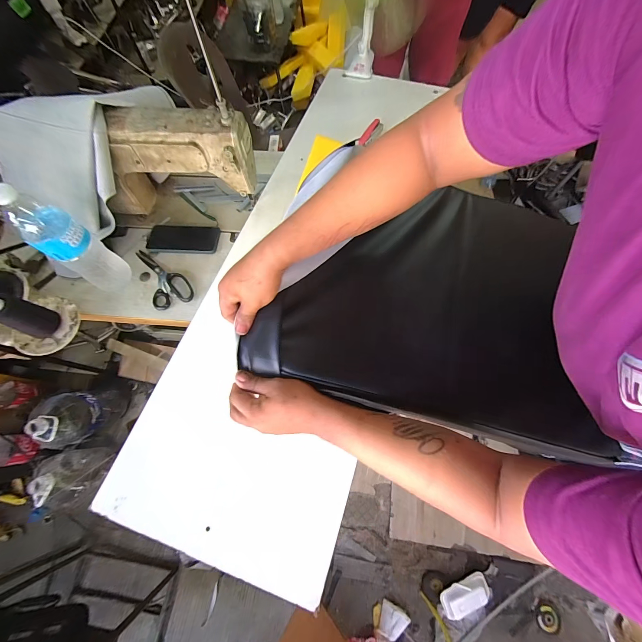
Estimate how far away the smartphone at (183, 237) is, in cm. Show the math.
Opposite edges: (147, 237), (218, 241)
Actual size across the line of sight ≈ 17.0 cm
Size in pixels = √((218 - 147)² + (241 - 237)²) = 71 px
Focal length ≈ 280 px
Depth = focal length · actual size / size in pixels = 280 · 17.0 / 71 = 67.0 cm
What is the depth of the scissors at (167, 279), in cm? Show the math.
Opposite edges: (142, 250), (162, 310)
Actual size across the line of sight ≈ 14.2 cm
Size in pixels = √((162 - 142)² + (310 - 250)²) = 63 px
Depth = focal length · actual size / size in pixels = 280 · 14.2 / 63 = 63.1 cm
